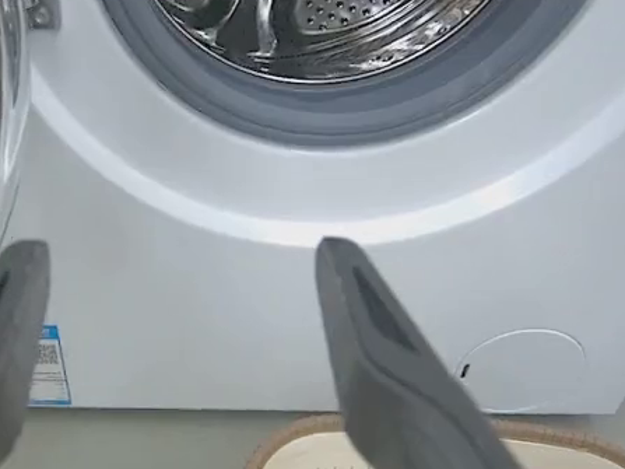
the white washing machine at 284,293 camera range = 58.1 cm
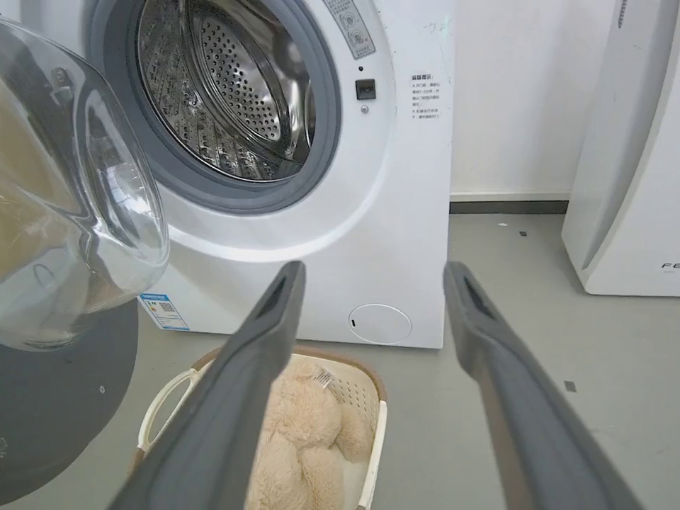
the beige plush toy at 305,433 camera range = 47.8 cm
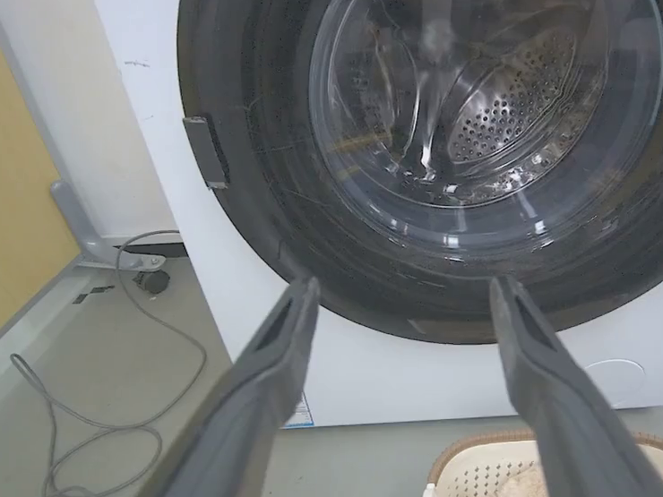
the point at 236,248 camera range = 48.4 cm
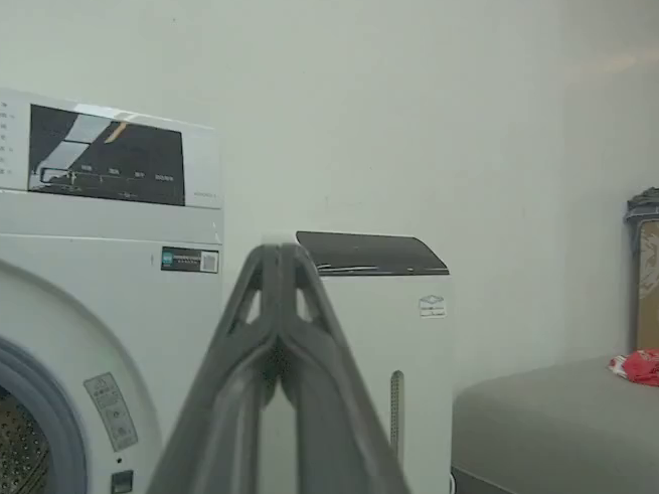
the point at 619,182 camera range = 211.8 cm
